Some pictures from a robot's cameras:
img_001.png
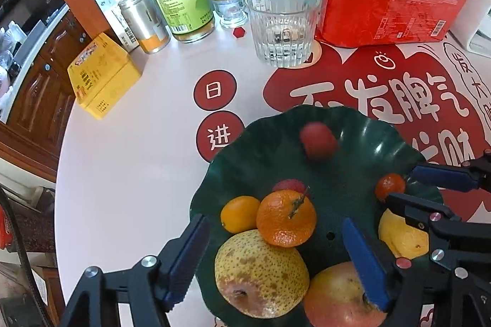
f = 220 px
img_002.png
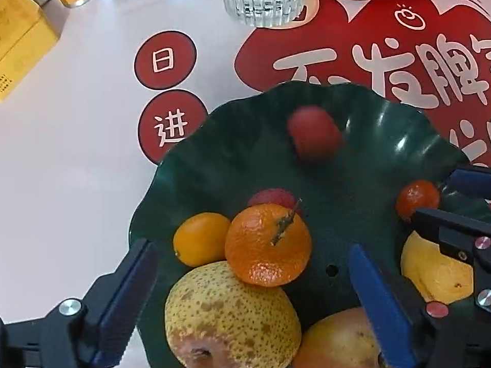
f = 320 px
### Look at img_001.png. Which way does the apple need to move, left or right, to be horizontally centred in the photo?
left

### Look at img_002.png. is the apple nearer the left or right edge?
right

